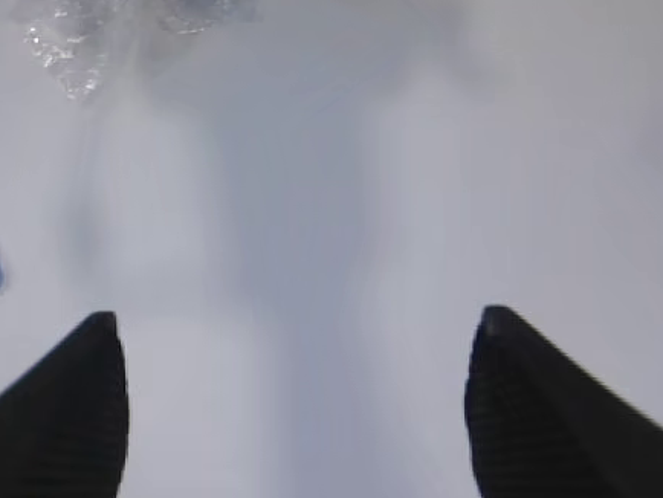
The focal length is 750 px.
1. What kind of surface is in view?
A pale, smooth, slightly shiny surface
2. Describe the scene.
Two dark gripper fingers reach in from the bottom corners over a mostly bare, pale, slightly reflective surface. Some crinkled clear plastic is partly visible at the top left, and a small bit of something blue shows at the left edge.
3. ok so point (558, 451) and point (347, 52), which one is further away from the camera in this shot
point (347, 52)
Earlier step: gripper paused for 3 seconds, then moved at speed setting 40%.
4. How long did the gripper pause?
3 seconds
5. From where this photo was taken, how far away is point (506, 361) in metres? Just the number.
0.103
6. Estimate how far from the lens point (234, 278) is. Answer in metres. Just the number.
0.334
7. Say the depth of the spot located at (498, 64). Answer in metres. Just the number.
0.342
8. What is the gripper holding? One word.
Nothing
